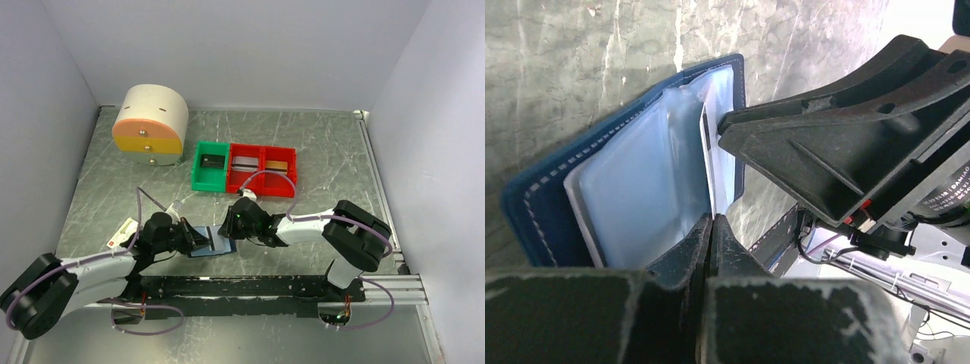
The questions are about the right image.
The estimated depth of the spot at pixel (538, 68) from the camera is 90 mm.
The estimated depth of the spot at pixel (808, 79) from the camera is 300 mm.
The estimated depth of the card holder at (530, 205) from the camera is 90 mm.
The estimated depth of the spot at pixel (869, 145) from the camera is 154 mm.
The estimated depth of the spot at pixel (768, 93) from the camera is 232 mm.
The estimated depth of the spot at pixel (818, 143) from the camera is 153 mm.
